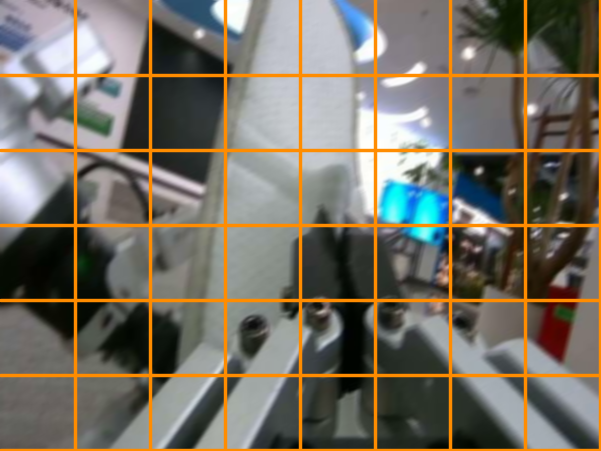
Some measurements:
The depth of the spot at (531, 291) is 163.0cm.
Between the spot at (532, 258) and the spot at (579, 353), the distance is 59.0cm.
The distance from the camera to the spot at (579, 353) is 116.2cm.
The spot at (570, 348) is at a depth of 118.5cm.
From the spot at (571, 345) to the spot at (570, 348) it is 1.0cm.
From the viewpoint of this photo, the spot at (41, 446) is 60.4cm away.
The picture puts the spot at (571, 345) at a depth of 118.1cm.
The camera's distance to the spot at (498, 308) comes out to 160.3cm.
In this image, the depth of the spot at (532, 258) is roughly 166.7cm.
